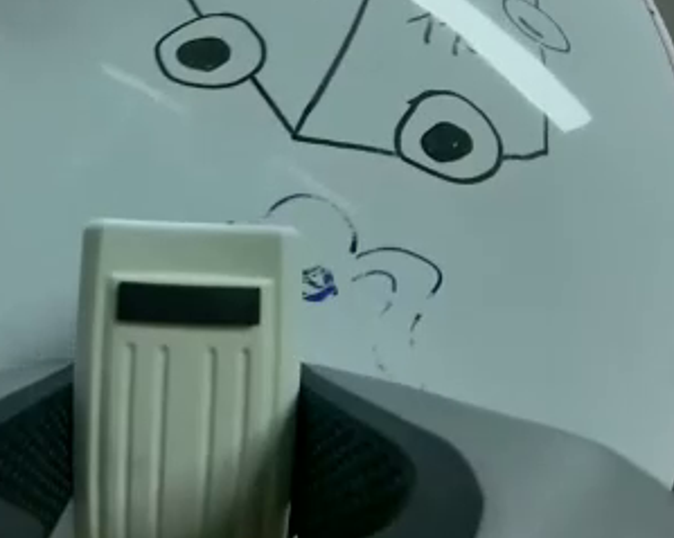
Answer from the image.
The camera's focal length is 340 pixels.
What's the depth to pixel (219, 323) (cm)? 7 centimeters.
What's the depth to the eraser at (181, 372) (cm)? 7 centimeters.
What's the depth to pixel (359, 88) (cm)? 14 centimeters.
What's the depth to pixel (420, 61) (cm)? 16 centimeters.
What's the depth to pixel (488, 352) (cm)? 14 centimeters.
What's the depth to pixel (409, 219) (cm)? 14 centimeters.
